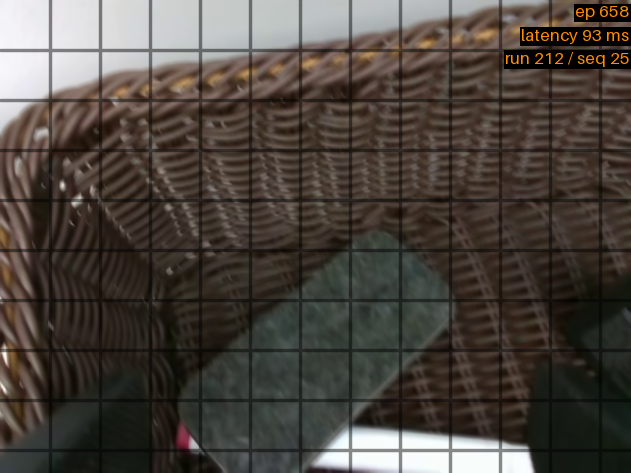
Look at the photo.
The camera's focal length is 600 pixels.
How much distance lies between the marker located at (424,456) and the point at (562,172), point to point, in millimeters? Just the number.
181
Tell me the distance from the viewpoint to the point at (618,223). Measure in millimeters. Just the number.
356
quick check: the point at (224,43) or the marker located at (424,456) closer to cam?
marker located at (424,456)
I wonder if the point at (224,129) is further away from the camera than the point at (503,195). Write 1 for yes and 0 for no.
0
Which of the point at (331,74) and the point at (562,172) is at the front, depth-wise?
point at (331,74)
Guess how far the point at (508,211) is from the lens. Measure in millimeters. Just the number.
356
